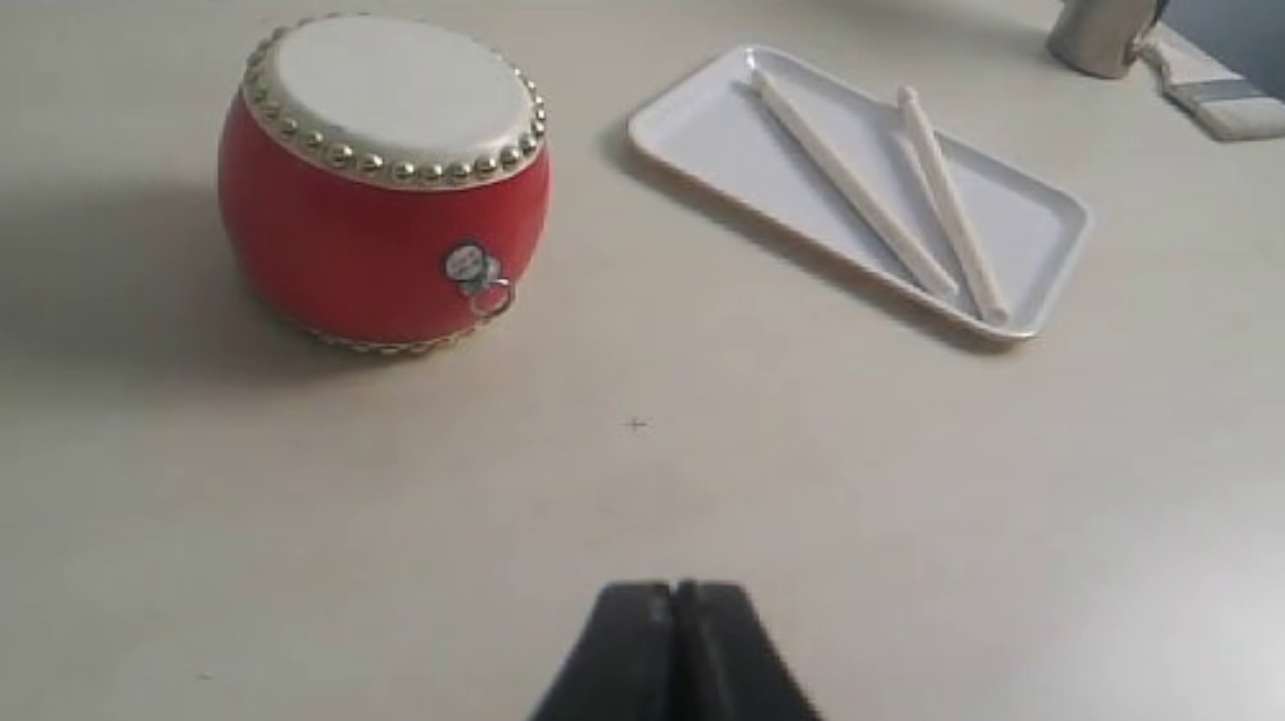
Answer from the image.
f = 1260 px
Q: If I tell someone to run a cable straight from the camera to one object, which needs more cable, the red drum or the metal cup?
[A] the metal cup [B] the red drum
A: A
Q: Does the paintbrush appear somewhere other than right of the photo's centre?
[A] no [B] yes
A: A
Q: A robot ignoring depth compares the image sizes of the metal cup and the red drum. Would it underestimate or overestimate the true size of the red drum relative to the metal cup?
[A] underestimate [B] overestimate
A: B
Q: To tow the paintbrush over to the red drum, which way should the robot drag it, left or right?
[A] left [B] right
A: A
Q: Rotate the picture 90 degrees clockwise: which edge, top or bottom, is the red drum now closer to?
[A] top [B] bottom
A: A
